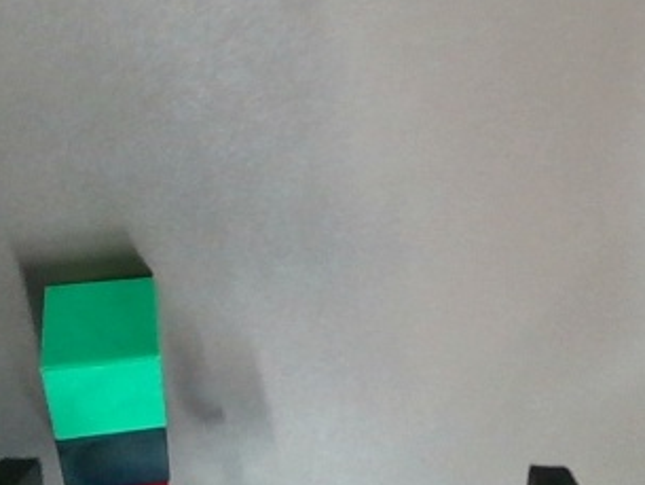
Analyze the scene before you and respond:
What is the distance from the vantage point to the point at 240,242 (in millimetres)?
264

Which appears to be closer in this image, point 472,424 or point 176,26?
point 176,26

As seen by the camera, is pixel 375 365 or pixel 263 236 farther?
pixel 375 365

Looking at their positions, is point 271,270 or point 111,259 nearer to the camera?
point 111,259

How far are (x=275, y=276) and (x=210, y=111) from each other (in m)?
0.071

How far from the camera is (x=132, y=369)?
0.233 meters

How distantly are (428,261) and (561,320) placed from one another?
0.077m

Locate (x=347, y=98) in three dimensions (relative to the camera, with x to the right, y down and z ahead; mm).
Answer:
(7, -42, 237)

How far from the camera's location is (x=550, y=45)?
24.1cm

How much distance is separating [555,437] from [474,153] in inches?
7.35

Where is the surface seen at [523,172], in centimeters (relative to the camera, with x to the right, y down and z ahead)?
(6.8, -2.4, 27.3)

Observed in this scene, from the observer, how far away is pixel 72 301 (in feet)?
0.807

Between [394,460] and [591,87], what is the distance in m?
0.193

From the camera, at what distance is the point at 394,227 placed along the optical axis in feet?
0.907

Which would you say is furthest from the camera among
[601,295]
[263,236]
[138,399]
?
[601,295]

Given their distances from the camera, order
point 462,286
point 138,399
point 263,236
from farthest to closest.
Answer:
point 462,286
point 263,236
point 138,399

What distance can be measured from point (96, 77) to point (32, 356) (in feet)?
0.357

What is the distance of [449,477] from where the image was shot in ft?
1.285

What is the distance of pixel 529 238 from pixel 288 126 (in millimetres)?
108

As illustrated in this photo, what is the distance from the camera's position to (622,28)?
0.243 metres

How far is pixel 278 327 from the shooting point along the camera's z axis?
29.6 cm

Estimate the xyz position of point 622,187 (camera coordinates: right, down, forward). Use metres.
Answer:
(0.107, -0.020, 0.289)

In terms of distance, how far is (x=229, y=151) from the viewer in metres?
0.240
